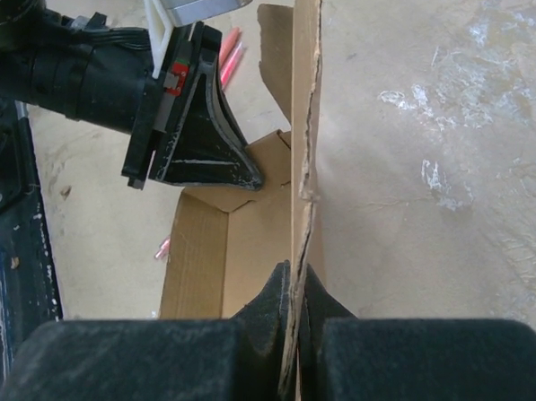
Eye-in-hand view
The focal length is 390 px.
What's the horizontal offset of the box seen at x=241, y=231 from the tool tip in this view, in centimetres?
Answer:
Left by 4.5 centimetres.
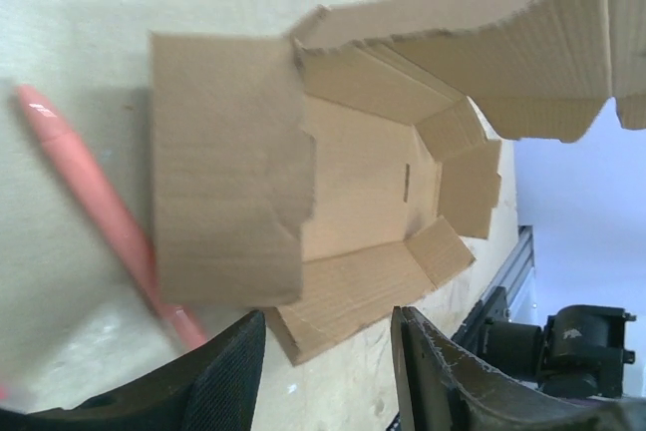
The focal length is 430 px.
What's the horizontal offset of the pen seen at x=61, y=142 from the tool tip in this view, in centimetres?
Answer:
Left by 8.7 centimetres.
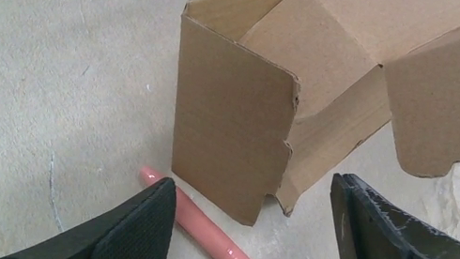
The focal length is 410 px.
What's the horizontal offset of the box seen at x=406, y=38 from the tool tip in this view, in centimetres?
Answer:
Right by 6.0 centimetres.
